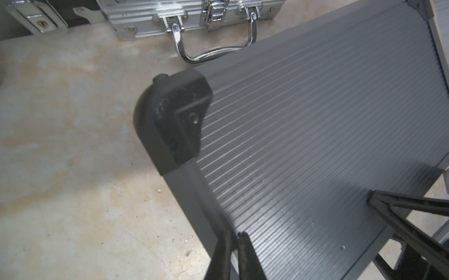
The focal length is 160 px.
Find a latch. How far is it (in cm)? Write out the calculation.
Pixel: (214, 9)
Edges: (201, 12), (225, 16)
Size in pixels = sqrt((225 - 201)^2 + (16 - 12)^2) = 24 px
Actual size ≈ 2.6 cm
Depth = focal length * actual size / size in pixels = 160 * 2.6 / 24 = 17.3 cm
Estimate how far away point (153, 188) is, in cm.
17.2
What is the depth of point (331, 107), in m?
0.129
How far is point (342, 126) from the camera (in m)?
0.131
